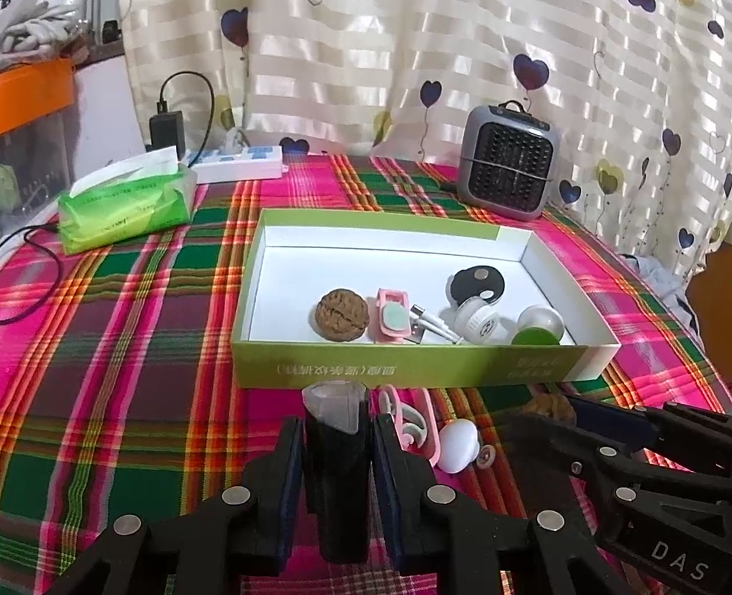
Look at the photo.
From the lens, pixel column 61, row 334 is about 18.5 centimetres away.
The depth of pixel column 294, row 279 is 25.8 centimetres.
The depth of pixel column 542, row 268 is 29.6 centimetres.
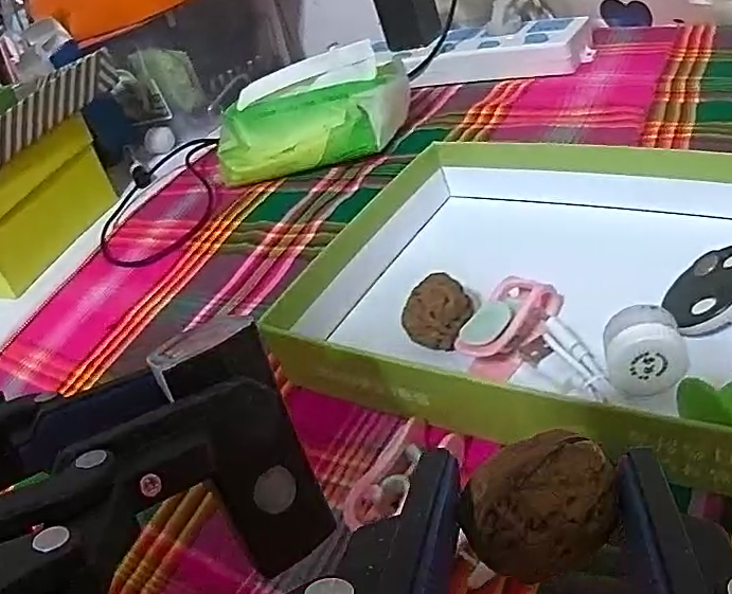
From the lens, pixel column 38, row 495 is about 10.7 centimetres away.
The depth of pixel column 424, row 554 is 9.0 centimetres.
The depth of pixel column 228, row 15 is 63.1 centimetres.
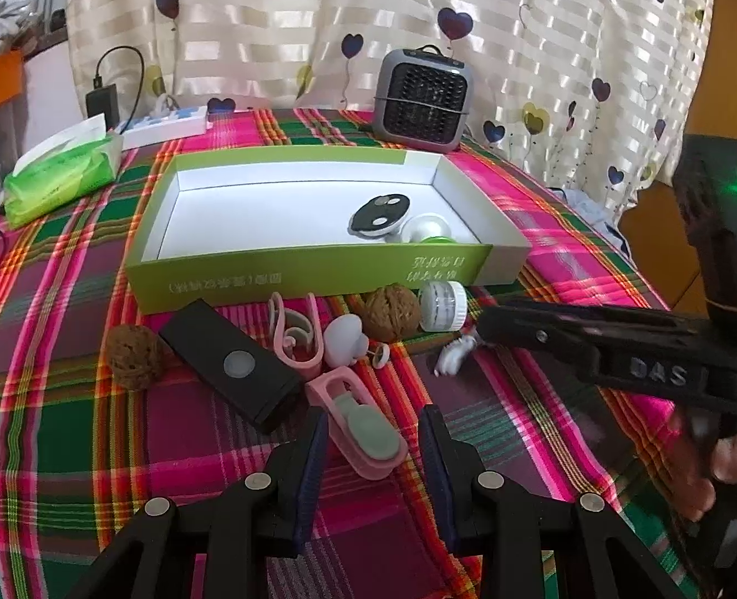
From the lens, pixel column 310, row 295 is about 16.6 centimetres away.
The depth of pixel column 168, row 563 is 4.6 centimetres.
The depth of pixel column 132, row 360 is 11.5 centimetres.
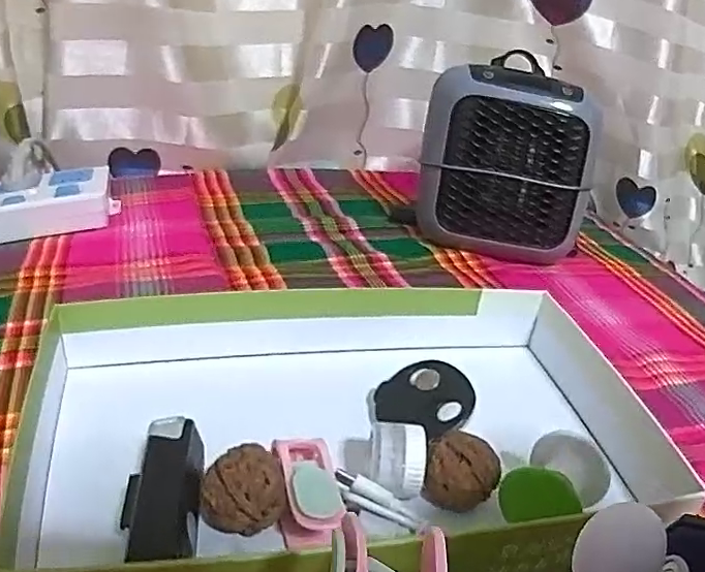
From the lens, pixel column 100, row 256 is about 39.5 centimetres away.
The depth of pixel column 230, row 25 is 49.3 centimetres.
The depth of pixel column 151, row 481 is 18.9 centimetres.
